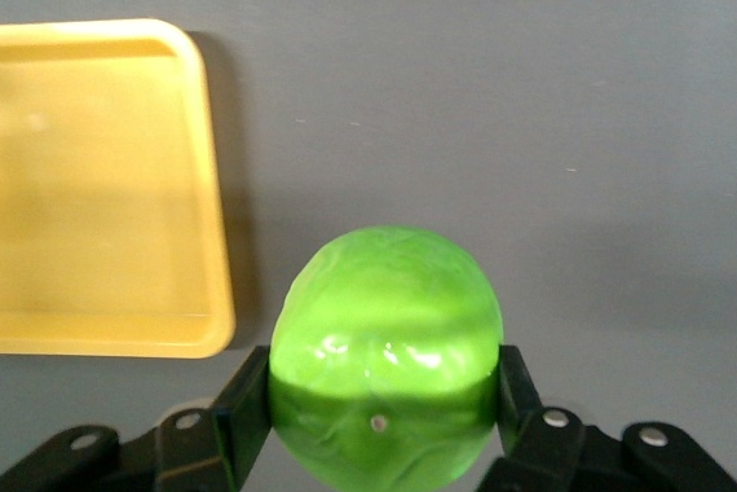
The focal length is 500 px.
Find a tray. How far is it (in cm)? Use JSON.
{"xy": [110, 266], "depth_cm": 42.5}
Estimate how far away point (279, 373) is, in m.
0.139
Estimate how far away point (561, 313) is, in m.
0.400
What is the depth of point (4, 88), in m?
0.397
